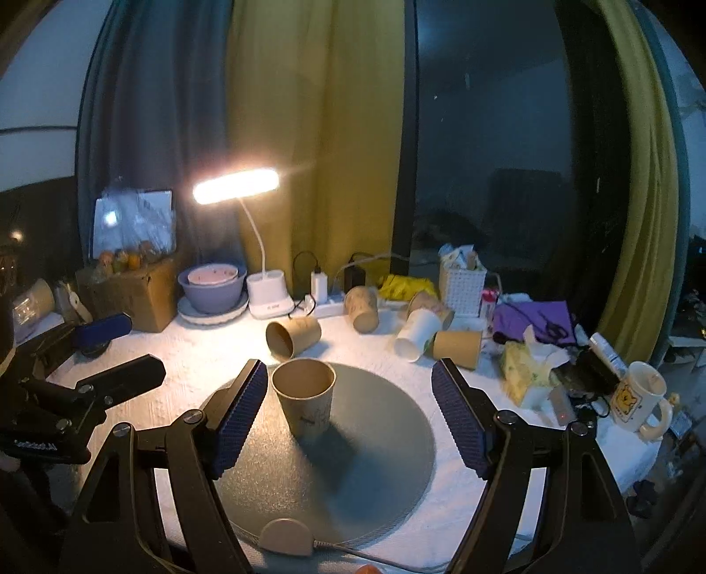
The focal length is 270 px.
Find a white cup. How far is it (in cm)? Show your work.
Location: (422, 323)
Opposite edges: (399, 356), (433, 311)
Apparent size = sqrt((433 - 399)**2 + (356 - 311)**2) = 56 px
Actual size ~ 9.9 cm
Distance = focal length * actual size / apparent size = 270 * 9.9 / 56 = 47.7 cm
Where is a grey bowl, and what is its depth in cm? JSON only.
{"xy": [212, 300], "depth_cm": 52.6}
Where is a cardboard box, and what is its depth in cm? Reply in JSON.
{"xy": [143, 293], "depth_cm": 43.5}
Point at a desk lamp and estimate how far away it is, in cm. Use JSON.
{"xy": [270, 300], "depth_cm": 61.1}
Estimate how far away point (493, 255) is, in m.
0.82
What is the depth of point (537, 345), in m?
0.35
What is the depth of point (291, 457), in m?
0.27
